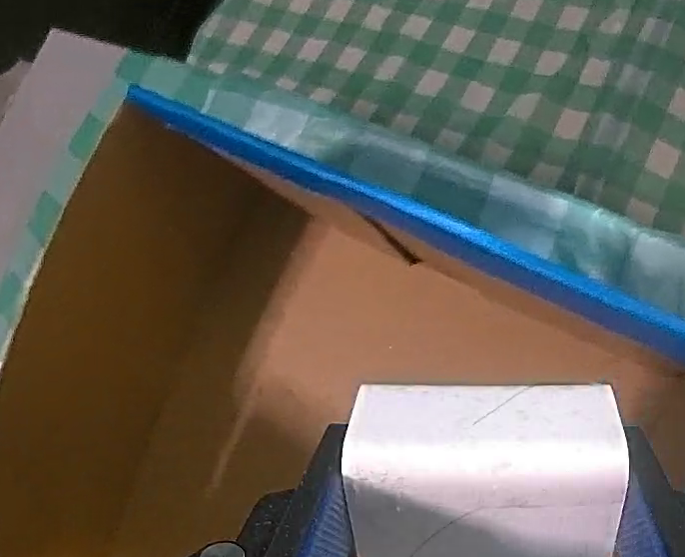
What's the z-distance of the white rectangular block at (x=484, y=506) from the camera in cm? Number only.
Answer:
9.4
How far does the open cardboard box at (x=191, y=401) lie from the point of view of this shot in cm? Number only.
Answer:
30.7
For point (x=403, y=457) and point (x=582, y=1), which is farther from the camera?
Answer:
point (x=582, y=1)
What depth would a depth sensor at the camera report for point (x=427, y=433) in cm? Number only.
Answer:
10.0
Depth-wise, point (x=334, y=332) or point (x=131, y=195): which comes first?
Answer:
point (x=131, y=195)
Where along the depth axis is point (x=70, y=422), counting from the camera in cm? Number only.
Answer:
25.7
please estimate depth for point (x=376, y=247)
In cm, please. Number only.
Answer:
28.0
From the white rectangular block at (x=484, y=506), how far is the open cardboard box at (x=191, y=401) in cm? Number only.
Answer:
23.7
